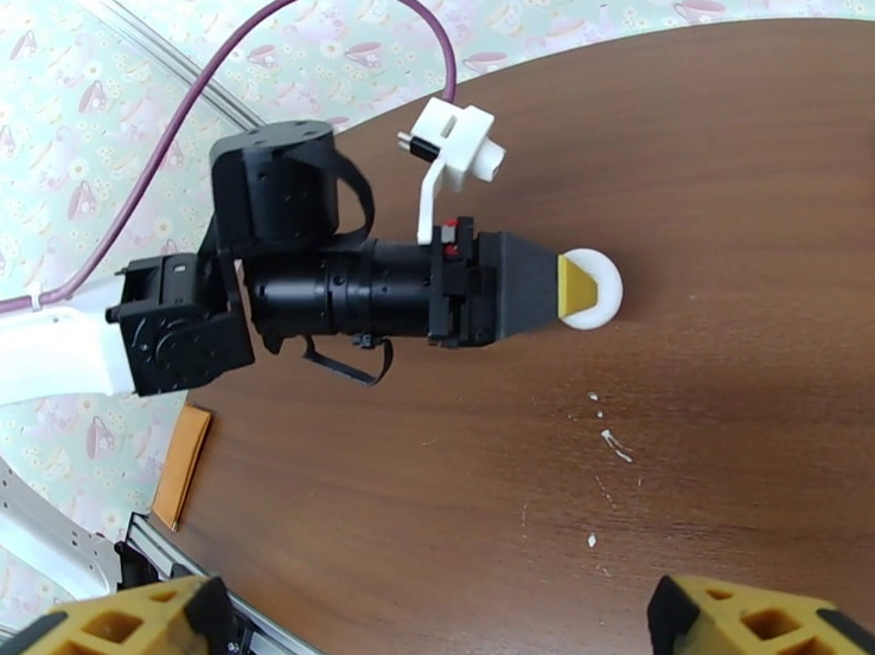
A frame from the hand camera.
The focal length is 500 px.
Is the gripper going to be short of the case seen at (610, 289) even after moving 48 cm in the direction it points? No
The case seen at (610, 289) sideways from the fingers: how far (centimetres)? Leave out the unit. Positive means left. -9.6
